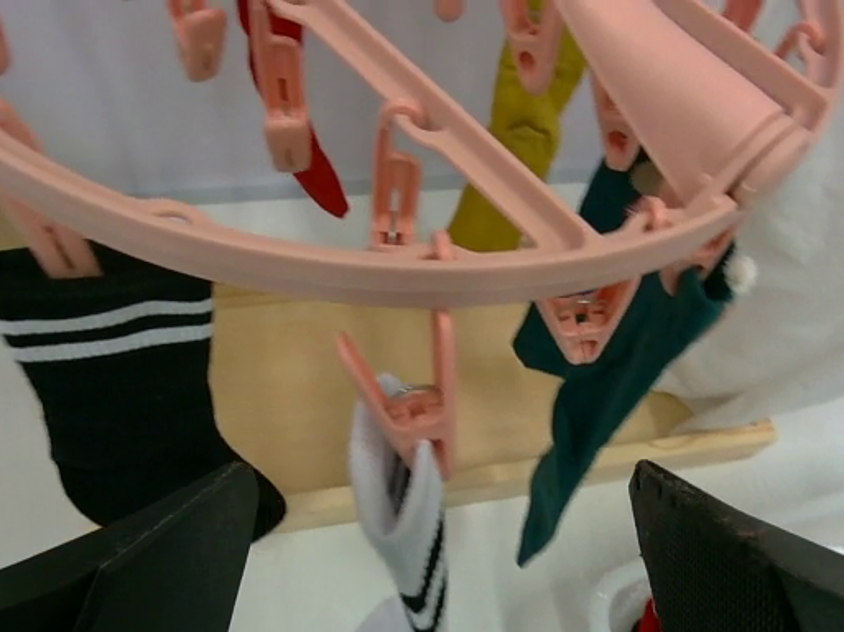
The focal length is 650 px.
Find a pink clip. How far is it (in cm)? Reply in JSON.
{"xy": [277, 53], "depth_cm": 22.7}
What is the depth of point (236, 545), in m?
0.14
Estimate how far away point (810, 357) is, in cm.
46.5
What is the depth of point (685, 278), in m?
0.25
